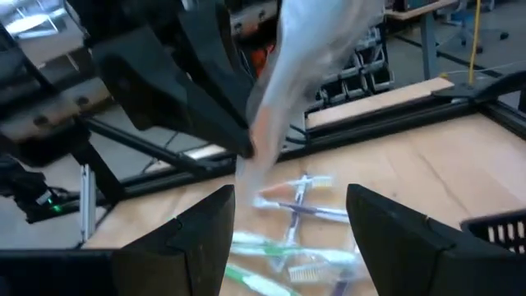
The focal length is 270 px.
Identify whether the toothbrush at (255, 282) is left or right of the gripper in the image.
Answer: Left
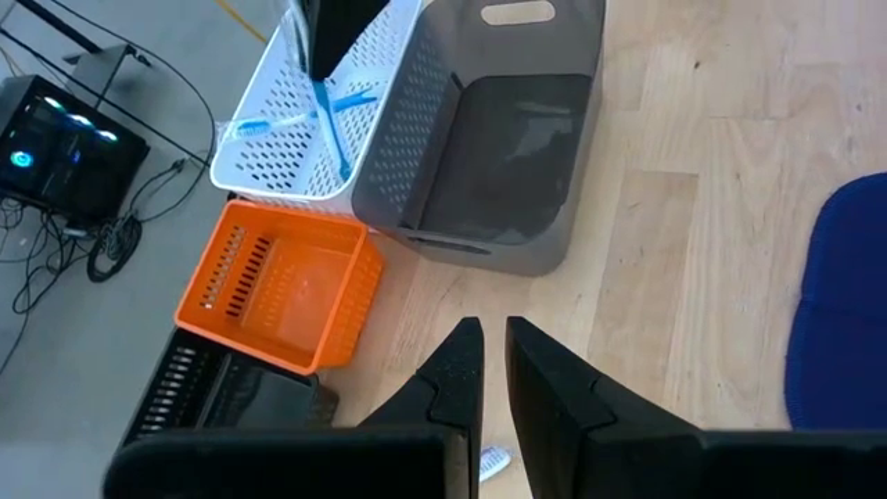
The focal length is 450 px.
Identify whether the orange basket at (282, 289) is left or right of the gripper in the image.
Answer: Left
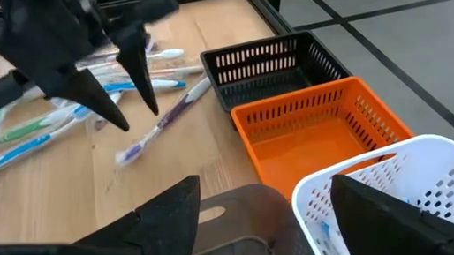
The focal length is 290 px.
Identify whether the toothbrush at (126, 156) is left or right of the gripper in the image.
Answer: Left
